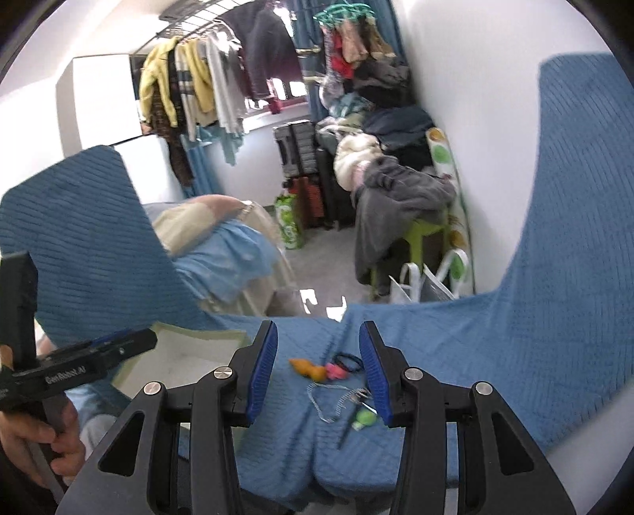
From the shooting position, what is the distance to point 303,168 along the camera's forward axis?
1.614 metres

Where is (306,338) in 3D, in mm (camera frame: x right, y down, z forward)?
(-15, 142, 453)

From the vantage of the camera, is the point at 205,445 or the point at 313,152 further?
the point at 313,152

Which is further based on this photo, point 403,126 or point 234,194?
point 234,194

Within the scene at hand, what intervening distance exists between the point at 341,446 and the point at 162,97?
1.816 metres

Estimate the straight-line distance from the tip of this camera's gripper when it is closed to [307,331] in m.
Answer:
0.352

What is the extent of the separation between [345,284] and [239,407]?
118.7 centimetres

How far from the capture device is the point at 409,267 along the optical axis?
558mm

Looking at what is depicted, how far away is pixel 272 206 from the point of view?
7.943 ft

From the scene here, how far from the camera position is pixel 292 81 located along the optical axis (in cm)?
118.2

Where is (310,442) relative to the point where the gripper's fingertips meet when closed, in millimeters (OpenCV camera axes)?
(-6, 212, 145)

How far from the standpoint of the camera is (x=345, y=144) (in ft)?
4.170

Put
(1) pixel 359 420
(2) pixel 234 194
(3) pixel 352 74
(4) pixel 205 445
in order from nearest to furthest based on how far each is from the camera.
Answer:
(4) pixel 205 445 → (1) pixel 359 420 → (3) pixel 352 74 → (2) pixel 234 194

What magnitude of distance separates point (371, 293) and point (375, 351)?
1.067m

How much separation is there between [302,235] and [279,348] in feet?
4.221

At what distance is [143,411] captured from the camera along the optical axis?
50mm

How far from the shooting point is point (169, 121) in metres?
1.158

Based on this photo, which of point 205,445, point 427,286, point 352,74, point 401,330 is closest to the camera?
point 205,445

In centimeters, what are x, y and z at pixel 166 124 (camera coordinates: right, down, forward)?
(-95.4, -89.6, 115.9)

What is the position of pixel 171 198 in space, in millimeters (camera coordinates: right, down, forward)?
(-1503, -692, 2180)

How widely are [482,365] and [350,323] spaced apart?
26.3cm

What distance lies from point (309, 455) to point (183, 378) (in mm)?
305

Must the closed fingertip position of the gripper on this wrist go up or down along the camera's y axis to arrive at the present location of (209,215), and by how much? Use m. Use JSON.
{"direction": "up", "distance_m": 0.183}

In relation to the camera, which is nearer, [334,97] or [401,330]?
[401,330]

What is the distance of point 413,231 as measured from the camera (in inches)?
28.75

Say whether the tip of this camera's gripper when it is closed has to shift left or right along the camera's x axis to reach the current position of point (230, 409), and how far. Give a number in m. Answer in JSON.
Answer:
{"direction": "left", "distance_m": 0.027}

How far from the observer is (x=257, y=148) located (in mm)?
2095
